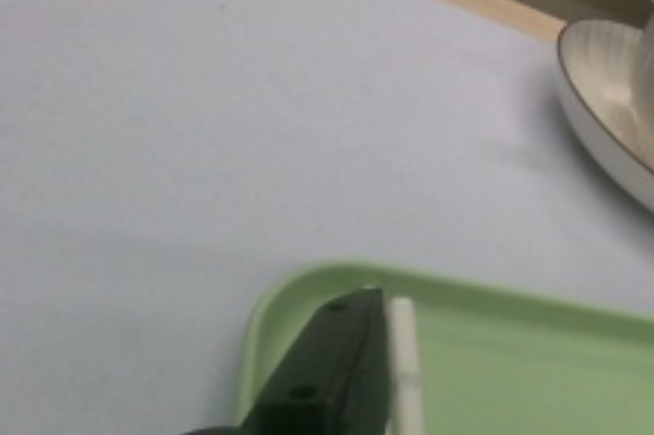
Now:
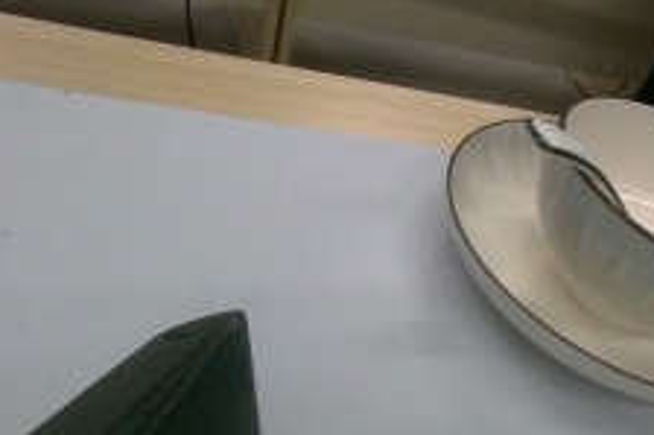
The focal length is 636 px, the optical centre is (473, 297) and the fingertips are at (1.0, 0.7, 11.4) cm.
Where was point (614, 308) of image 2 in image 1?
out of view
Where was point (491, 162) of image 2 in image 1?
[588, 50]
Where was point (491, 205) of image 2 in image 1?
[585, 82]
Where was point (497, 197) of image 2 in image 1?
[590, 79]
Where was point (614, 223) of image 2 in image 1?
out of view
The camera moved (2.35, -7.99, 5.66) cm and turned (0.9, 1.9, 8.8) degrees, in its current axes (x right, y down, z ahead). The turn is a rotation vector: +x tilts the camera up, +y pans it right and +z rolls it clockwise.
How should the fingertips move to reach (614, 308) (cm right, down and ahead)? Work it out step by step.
Match in image 1: out of view, so can't triangulate
Depth ≈ 24.6 cm
Right of the camera = (x − centre x) × depth / focal length = (614 − 473) × 24.6 / 636 = 5.5 cm
Down from the camera = (y − centre y) × depth / focal length = (308 − 297) × 24.6 / 636 = 0.4 cm
Offset = (right, down, depth) − fingertips = (5.5, 0.4, 24.6) − (1.0, 0.7, 11.4) = (4.5, -0.3, 13.2) cm
Between the fingers? no
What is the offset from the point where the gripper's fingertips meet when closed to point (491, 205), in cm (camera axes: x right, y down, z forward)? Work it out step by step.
Match in image 1: (585, 82)
Lens distortion: small
Without the rotation = (585, 82) rotated by (-0.9, -1.9, -8.8) degrees = (530, 81)
Disparity in y = 81 − 205 = -124 px
Pixels from centre = 81 − 297 = -216 px
Depth = (focal length × move down − pixels from centre × move ahead) / disparity = (636 × (-7.99) − (-216) × 5.66) / (-124) = (-5081.64 − (-1222.56)) / (-124) = -3859.08 / (-124) = 31.1 cm
Right of the camera = (x − centre x) × depth / focal length = (491 − 473) × 31.1 / 636 = 0.9 cm
Down from the camera = (y − centre y) × depth / focal length = (205 − 297) × 31.1 / 636 = -4.5 cm
Offset = (right, down, depth) − fingertips = (0.9, -4.5, 31.1) − (1.0, 0.7, 11.4) = (-0.1, -5.2, 19.7) cm
Between the fingers? no
